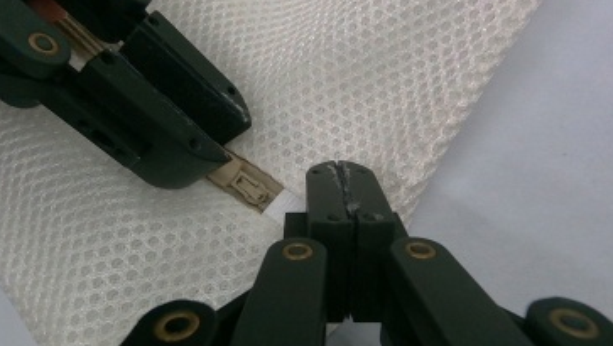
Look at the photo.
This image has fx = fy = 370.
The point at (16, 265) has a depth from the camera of 10.4 centimetres.
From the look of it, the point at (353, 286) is 7.3 centimetres from the camera.
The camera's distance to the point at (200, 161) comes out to 9.7 centimetres.
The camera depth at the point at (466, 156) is 11.2 centimetres.
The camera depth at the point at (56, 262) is 10.3 centimetres.
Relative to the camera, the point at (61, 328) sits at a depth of 9.7 centimetres.
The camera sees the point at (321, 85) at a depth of 11.4 centimetres.
